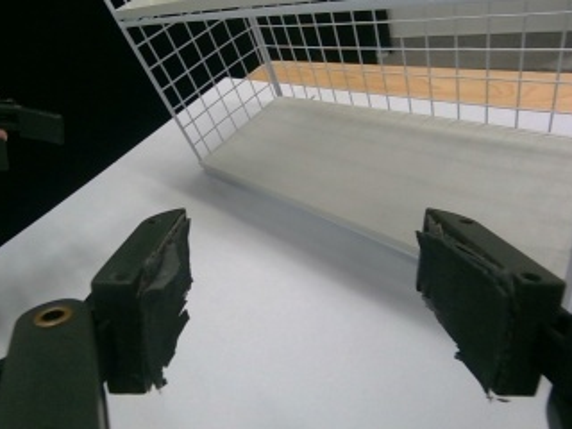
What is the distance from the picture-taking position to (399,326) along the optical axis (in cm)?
26.8

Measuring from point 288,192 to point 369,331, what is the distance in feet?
0.535

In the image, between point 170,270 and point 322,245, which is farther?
point 322,245

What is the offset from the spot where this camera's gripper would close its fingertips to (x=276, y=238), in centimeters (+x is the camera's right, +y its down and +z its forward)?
(-1.4, 1.6, 25.2)

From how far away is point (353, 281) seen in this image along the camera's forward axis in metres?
0.305

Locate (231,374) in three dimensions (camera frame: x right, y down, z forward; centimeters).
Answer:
(-4.0, 11.7, 28.3)

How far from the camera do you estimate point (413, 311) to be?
271mm

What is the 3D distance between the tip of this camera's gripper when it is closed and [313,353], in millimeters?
186

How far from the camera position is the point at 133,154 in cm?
59.1

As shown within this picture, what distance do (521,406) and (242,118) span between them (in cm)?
45.8

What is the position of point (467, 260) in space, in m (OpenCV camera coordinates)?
(0.037, 0.009, 0.081)

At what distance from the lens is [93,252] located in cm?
44.8

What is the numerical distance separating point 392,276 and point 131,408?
0.222 m

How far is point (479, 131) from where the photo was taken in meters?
0.354

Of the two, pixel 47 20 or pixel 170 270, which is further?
pixel 47 20

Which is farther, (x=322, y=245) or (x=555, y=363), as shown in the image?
(x=322, y=245)

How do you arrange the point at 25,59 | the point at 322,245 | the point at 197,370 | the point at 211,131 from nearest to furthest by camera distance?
the point at 197,370 → the point at 322,245 → the point at 211,131 → the point at 25,59

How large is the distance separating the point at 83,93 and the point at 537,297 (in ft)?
4.151

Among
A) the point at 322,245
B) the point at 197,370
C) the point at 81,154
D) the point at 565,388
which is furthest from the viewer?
the point at 81,154

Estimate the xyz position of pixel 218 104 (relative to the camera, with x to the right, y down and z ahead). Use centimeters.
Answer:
(-10.7, -17.5, 61.5)

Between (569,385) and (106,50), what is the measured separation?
1.303 metres

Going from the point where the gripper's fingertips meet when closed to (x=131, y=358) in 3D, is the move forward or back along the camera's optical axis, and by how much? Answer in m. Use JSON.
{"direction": "back", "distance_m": 0.042}

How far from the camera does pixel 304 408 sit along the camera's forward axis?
25.0 centimetres

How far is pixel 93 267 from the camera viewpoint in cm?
42.7

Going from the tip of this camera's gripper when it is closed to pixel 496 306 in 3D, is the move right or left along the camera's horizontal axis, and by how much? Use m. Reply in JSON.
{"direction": "right", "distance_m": 0.034}

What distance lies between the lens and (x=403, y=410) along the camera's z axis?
0.758 feet

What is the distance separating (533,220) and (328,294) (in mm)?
153
